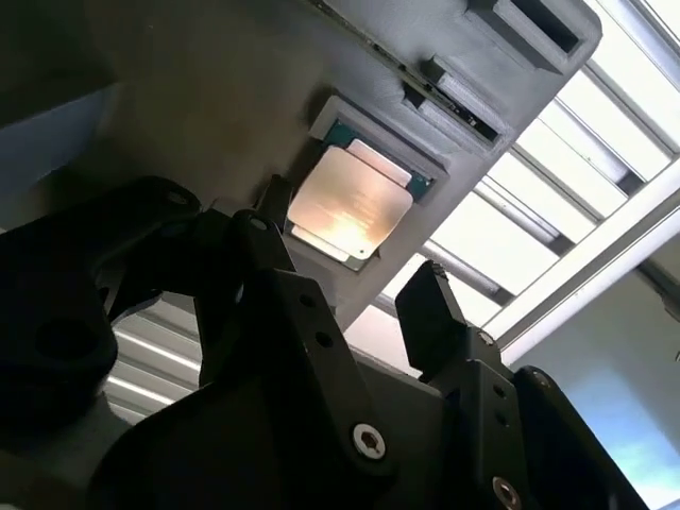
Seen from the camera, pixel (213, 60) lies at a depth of 15.3 cm.
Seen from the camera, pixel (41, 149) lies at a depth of 12.7 cm.
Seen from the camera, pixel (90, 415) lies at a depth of 6.0 cm.
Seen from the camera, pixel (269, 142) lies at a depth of 17.0 cm.
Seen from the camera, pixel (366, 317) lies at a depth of 23.1 cm.
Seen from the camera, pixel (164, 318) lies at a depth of 22.7 cm.
